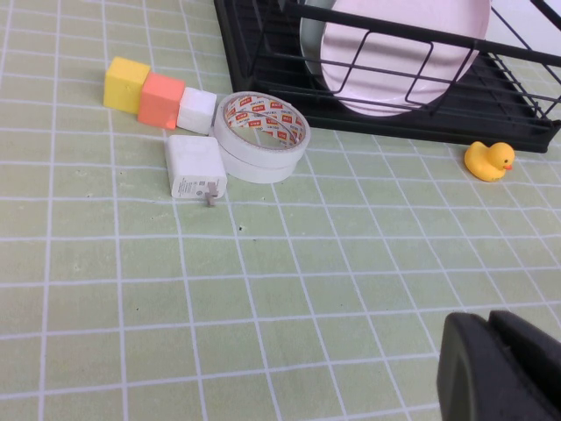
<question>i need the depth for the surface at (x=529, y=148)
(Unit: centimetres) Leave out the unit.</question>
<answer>68.3</answer>
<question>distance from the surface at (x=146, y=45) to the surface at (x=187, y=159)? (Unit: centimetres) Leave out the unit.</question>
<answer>21.9</answer>
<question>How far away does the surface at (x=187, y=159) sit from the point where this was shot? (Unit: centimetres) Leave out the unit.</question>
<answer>45.2</answer>
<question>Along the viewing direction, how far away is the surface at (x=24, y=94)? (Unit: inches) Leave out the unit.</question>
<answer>19.3</answer>
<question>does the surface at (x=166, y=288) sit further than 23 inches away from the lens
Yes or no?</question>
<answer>No.</answer>
